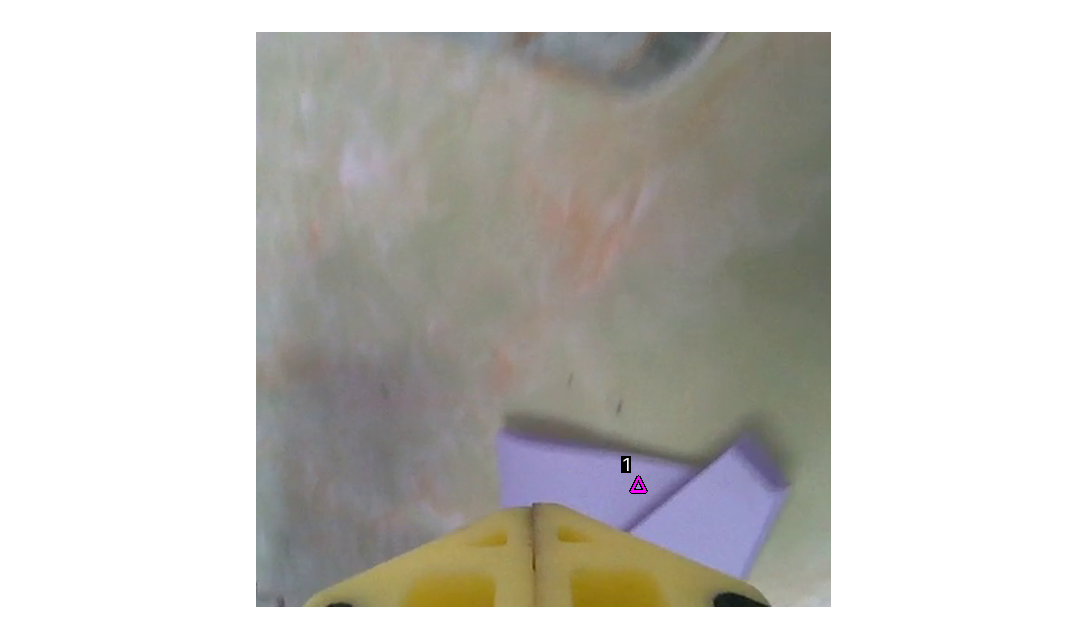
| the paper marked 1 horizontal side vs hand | Right. |
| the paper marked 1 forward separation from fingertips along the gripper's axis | 4.7cm. |
